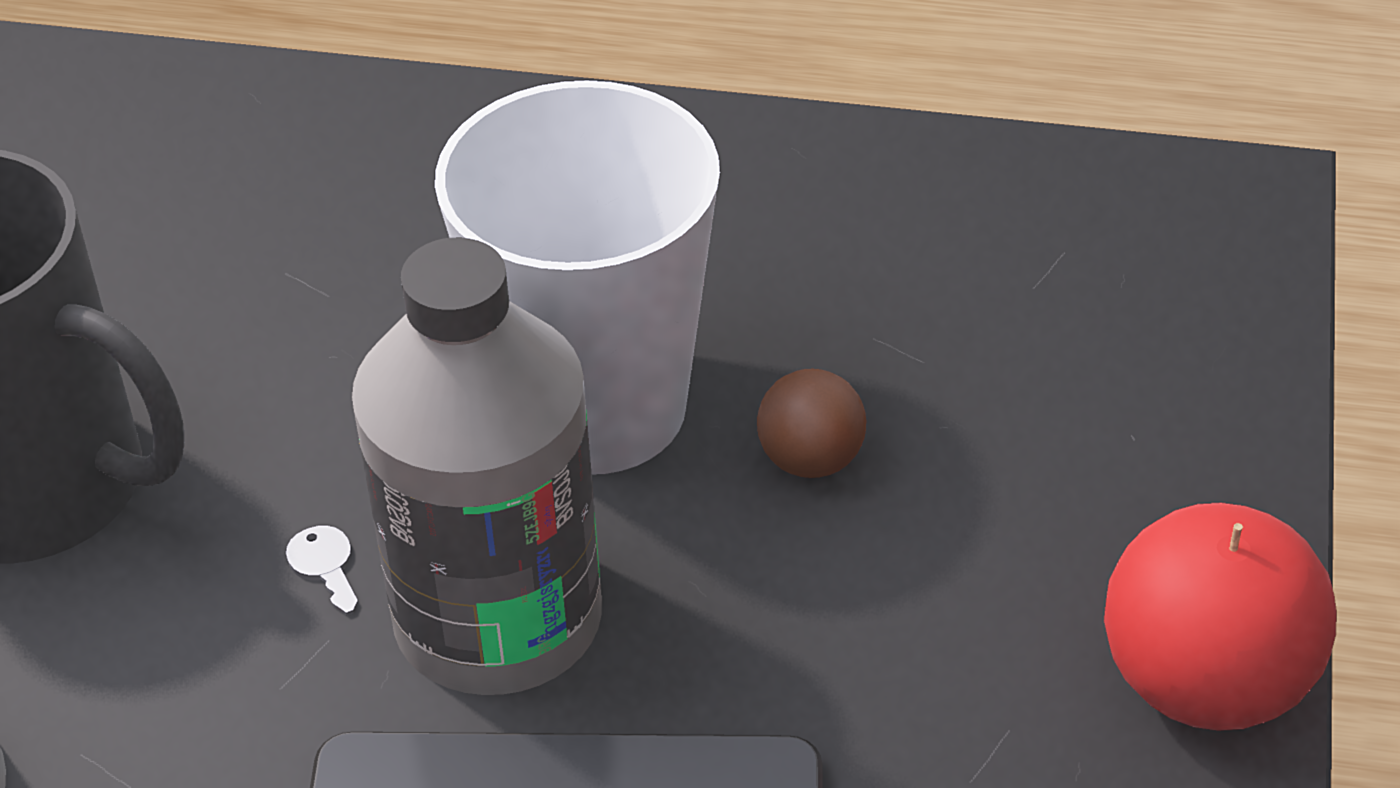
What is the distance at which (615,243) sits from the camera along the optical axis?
0.87 metres

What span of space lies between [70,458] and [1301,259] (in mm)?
451

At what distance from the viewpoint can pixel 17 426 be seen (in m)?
0.80

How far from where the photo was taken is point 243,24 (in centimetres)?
203.8

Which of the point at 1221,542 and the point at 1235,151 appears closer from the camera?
the point at 1221,542

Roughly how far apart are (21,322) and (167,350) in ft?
0.45

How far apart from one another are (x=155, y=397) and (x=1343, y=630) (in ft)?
3.27

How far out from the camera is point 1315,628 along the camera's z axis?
74.6 cm

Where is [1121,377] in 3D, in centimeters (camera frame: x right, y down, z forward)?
(15.0, -0.6, 88.8)

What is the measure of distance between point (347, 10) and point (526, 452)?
138.6 centimetres

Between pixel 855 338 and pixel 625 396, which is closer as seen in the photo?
pixel 625 396

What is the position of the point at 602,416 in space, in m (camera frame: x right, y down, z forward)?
(-0.033, 0.008, 0.835)

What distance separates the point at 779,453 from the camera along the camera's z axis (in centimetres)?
84.0

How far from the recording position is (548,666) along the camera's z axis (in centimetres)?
79.6

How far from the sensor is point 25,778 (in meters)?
0.78

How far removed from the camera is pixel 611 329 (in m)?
0.80

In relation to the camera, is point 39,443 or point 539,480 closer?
point 539,480

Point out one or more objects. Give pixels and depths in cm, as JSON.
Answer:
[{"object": "bottle", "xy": [479, 478], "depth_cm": 72.2}, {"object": "cup", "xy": [591, 206], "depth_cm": 86.4}]
